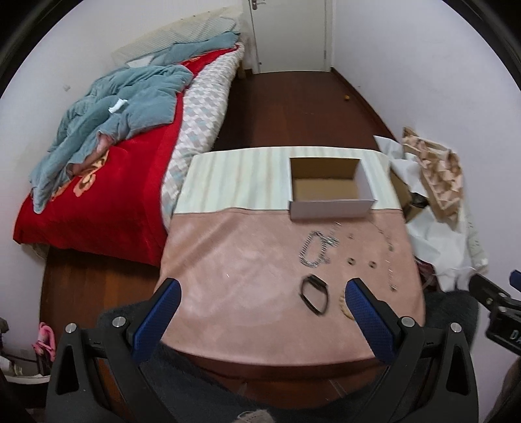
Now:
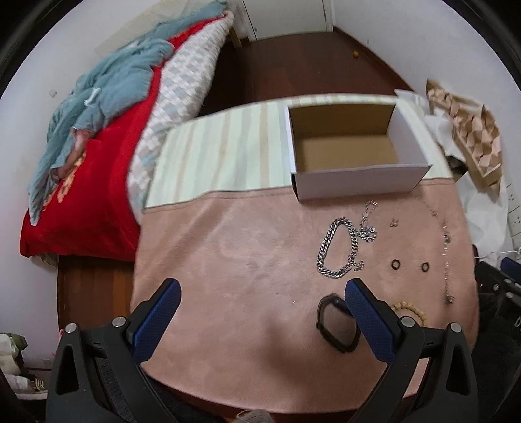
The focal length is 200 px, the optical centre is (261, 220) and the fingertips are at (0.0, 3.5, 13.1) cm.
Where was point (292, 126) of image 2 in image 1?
[291, 170]
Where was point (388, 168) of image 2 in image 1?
[348, 201]
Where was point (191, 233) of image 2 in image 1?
[216, 234]
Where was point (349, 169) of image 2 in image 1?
[324, 200]
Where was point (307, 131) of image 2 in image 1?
[299, 174]
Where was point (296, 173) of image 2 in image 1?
[292, 201]
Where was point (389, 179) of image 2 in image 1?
[348, 208]
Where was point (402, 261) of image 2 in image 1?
[356, 260]
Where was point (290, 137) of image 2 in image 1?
[289, 178]
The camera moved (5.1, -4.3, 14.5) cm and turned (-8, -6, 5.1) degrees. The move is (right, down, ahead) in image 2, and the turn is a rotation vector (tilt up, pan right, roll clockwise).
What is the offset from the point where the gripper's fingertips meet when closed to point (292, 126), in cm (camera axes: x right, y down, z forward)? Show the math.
Match in image 1: (291, 170)
Lens distortion: too large to triangulate
Estimated depth ≈ 28.7 cm
Right of the camera ≈ 4.9 cm
Down from the camera ≈ -14.8 cm
Offset = (right, down, depth) - fingertips = (4.9, -14.8, 28.7) - (0.0, 3.5, 13.1) = (4.9, -18.3, 15.6) cm
Between the fingers? no
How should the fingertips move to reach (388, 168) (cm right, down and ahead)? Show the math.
Match in image 1: (348, 201)
Lens distortion: too large to triangulate
Estimated depth ≈ 18.9 cm
Right of the camera ≈ 14.4 cm
Down from the camera ≈ -6.0 cm
Offset = (right, down, depth) - fingertips = (14.4, -6.0, 18.9) - (0.0, 3.5, 13.1) = (14.4, -9.5, 5.8) cm
Between the fingers? no
